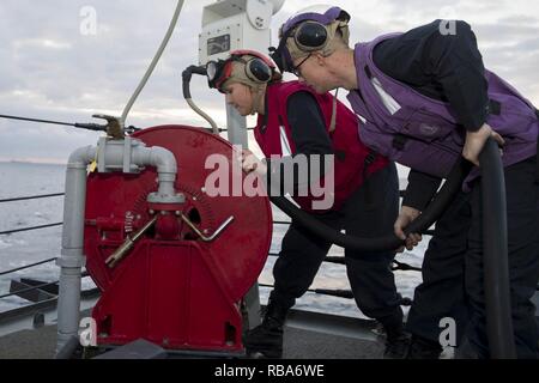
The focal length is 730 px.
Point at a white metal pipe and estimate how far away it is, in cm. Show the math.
Pixel: (76, 220)
Opposite edges: (56, 350), (133, 146)
Size in the image = √((133 − 56)² + (350 − 146)²) = 218 px
True size ≈ 91.8 cm
Distance = focal length × true size ÷ size in the image = 730 × 91.8 ÷ 218 = 307.4 cm
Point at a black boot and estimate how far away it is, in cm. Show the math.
Pixel: (267, 333)
Opposite edges: (255, 357), (279, 305)
Size in the image = √((279 − 255)² + (357 − 305)²) = 57 px
True size ≈ 28.2 cm
Distance = focal length × true size ÷ size in the image = 730 × 28.2 ÷ 57 = 361.2 cm
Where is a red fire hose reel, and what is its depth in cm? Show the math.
Pixel: (173, 250)
Opposite edges: (173, 348), (177, 126)
Size in the image = √((177 − 173)² + (348 − 126)²) = 222 px
True size ≈ 98.9 cm
Distance = focal length × true size ÷ size in the image = 730 × 98.9 ÷ 222 = 325.2 cm
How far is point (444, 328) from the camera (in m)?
3.372
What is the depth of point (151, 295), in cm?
318.1
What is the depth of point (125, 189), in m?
3.321
